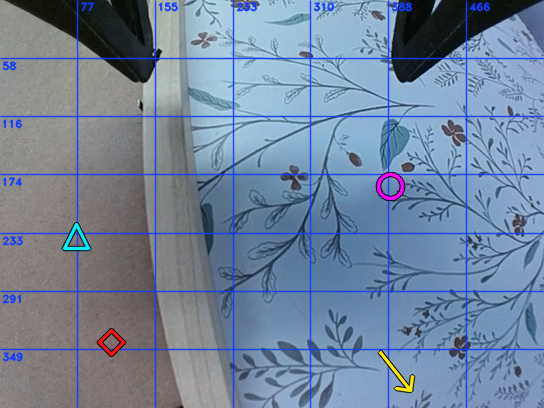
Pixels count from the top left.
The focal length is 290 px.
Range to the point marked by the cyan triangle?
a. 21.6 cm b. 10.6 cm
b
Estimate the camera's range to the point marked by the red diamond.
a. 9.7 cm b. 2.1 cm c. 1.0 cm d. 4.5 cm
a
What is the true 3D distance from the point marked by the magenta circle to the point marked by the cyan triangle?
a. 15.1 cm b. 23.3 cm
a
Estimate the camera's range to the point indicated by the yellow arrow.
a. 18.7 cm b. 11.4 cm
b
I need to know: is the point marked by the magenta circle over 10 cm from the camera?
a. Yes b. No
a
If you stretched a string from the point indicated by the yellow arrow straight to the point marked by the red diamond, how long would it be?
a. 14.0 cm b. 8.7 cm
a
